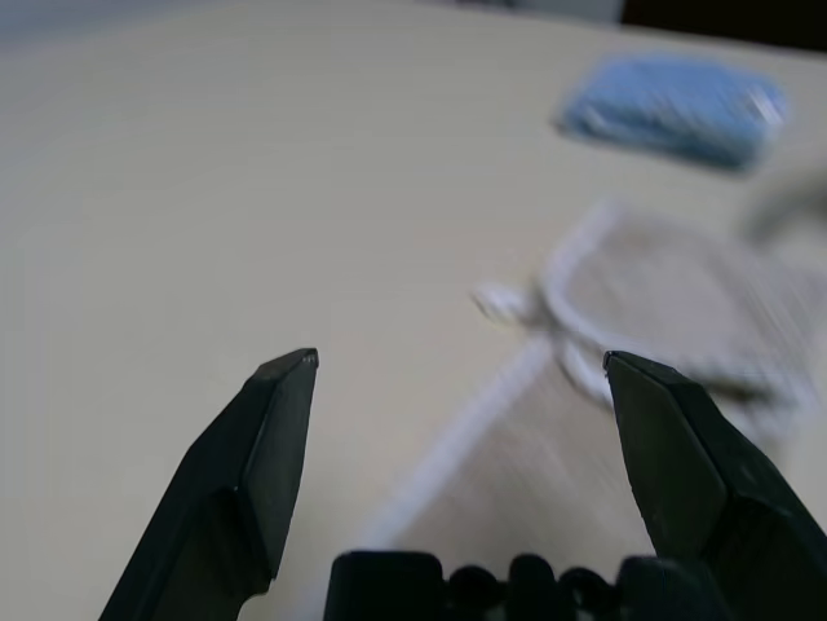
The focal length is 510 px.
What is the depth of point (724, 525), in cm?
7.4
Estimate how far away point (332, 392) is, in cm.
26.2
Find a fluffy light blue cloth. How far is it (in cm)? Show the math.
Location: (713, 113)
Edge pixels: (584, 86), (780, 127)
Size in pixels = √((780 − 584)² + (127 − 86)²) = 200 px
Actual size ≈ 15.7 cm
Distance = focal length × actual size / size in pixels = 510 × 15.7 / 200 = 40.0 cm
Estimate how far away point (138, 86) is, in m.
0.605
